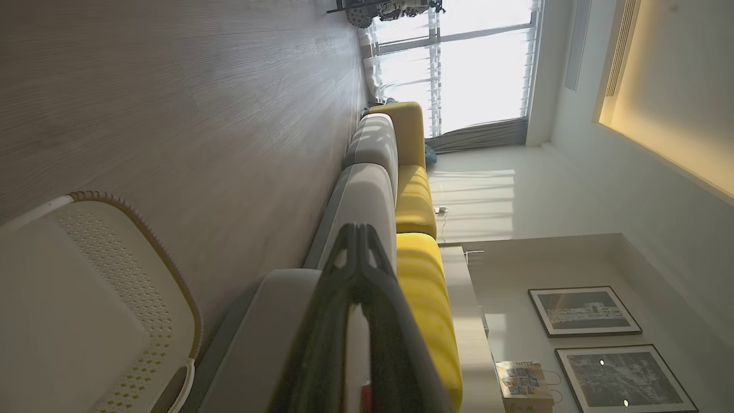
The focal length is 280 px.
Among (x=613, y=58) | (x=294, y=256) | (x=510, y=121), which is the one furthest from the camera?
(x=510, y=121)

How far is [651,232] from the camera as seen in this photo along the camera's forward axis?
2.314 meters

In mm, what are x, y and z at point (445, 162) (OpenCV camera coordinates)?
(1094, -488, 3794)

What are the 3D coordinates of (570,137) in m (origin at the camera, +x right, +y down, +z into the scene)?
(2.621, -0.772, 3.498)

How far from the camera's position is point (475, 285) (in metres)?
2.372

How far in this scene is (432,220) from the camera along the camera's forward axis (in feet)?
7.349

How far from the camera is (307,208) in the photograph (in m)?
1.284

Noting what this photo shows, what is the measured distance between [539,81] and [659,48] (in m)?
1.385

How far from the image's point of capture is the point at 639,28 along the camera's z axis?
8.212ft

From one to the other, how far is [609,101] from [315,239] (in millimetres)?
3512

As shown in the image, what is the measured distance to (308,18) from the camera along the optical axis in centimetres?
153.5

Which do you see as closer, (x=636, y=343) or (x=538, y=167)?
(x=636, y=343)

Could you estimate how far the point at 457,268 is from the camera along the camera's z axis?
2159 millimetres

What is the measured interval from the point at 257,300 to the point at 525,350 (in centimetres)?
200.2

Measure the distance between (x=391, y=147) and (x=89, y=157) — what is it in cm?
199.3

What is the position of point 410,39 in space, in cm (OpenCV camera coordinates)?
(56.8, -198.7, 348.8)

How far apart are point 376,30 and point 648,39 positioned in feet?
8.948

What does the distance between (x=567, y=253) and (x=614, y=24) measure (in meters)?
2.303

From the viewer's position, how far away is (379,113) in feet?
9.338

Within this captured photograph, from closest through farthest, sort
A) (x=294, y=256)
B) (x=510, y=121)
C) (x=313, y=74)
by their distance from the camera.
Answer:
(x=294, y=256), (x=313, y=74), (x=510, y=121)

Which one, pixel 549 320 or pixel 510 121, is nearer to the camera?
pixel 549 320

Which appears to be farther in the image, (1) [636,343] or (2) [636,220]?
(2) [636,220]

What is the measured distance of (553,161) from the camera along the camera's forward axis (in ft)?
11.815
